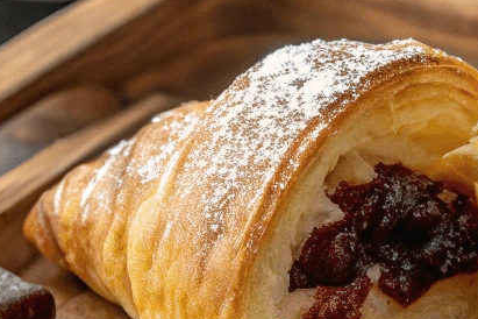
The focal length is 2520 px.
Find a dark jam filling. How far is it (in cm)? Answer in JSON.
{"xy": [387, 245], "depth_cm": 40.2}
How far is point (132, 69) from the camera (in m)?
0.473
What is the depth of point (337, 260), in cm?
39.6
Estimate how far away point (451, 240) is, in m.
0.405
